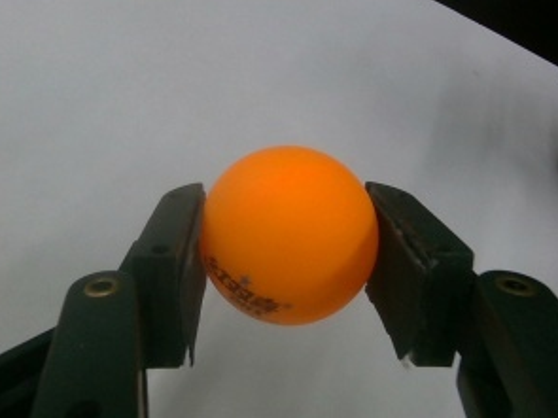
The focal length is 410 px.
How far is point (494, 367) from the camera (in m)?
0.062
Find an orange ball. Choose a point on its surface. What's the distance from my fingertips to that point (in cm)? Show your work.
Where the fingertips would meet: at (279, 218), depth ≈ 11.4 cm
Orange ball: at (290, 222), depth ≈ 6.7 cm
Ahead = object depth − fingertip depth = 6.7 − 11.4 = -4.7 cm
Right of the fingertips ≈ -0.2 cm
Down from the fingertips ≈ -0.2 cm
Straight-line distance = √(ahead² + right² + down²) = √((-4.7)² + (-0.2)² + (-0.2)²) = 4.7 cm
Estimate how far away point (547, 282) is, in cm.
20.6
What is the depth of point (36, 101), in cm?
18.7
